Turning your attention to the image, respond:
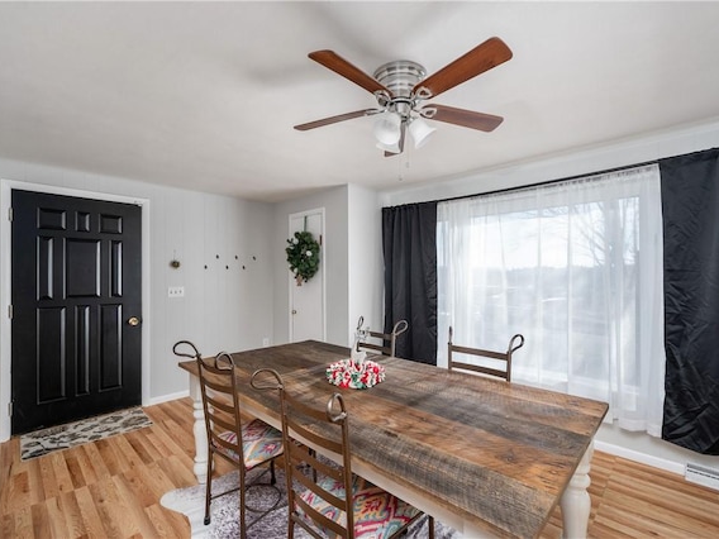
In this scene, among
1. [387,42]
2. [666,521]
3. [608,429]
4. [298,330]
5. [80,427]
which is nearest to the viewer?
[387,42]

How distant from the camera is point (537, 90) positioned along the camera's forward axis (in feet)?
6.01

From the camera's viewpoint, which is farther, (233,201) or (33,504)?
(233,201)

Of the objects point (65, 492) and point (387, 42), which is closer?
point (387, 42)

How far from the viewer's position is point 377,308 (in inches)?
162

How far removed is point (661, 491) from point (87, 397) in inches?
185

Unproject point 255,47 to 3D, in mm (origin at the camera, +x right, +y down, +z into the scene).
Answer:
(-447, -955, 1497)

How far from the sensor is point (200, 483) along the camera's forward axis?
232 cm

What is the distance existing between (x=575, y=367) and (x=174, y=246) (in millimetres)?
4142

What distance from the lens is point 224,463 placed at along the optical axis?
2592 mm

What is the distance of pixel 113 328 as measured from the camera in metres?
3.51

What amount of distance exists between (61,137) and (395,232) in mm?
2948

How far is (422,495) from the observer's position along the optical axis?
1049mm

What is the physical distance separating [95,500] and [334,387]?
171 cm

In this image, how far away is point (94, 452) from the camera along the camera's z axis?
276cm

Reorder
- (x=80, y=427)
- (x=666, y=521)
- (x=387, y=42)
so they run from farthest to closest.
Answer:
(x=80, y=427), (x=666, y=521), (x=387, y=42)

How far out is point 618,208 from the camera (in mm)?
2579

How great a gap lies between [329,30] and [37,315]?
3.51 metres

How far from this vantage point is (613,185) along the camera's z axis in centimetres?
261

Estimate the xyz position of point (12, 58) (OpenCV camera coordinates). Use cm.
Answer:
(-156, -95, 159)

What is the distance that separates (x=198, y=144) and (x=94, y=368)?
246cm

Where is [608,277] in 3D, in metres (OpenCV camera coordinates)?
(1.90, 0.06, 2.60)

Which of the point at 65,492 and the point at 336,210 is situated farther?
the point at 336,210
